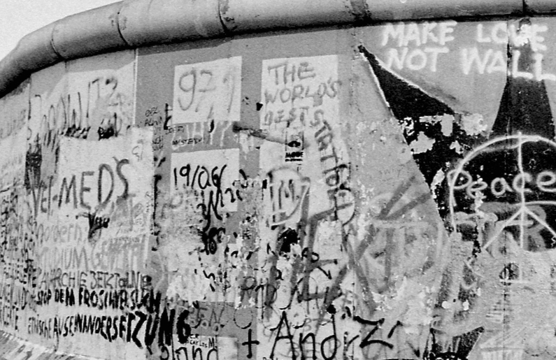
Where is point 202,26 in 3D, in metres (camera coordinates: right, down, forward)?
(-0.66, -1.34, 7.40)

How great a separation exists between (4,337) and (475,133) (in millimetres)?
6478

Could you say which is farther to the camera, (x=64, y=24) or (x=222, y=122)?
(x=64, y=24)

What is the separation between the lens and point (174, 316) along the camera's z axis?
7448 mm

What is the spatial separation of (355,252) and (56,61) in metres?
4.34

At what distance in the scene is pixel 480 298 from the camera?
6.24m

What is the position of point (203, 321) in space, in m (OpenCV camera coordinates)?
(-0.64, 1.23, 7.25)

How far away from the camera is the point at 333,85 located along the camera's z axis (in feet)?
22.5

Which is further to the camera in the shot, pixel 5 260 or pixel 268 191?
pixel 5 260

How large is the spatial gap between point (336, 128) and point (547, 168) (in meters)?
1.69

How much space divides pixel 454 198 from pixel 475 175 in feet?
0.75

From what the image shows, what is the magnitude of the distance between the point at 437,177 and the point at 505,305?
1094mm

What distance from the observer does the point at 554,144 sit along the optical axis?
6.23m

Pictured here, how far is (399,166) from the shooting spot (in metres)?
6.56

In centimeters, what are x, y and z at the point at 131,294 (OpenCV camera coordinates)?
(-137, 107, 784)

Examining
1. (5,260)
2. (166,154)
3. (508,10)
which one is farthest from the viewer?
(5,260)

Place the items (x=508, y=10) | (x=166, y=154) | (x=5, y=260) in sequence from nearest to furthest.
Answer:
(x=508, y=10), (x=166, y=154), (x=5, y=260)

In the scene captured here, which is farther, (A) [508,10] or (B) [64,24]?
(B) [64,24]

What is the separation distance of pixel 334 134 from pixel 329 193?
486mm

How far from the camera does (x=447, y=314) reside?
6.30 m

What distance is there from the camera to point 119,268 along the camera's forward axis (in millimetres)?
8001

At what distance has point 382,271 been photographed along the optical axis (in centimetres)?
653

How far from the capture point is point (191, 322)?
288 inches
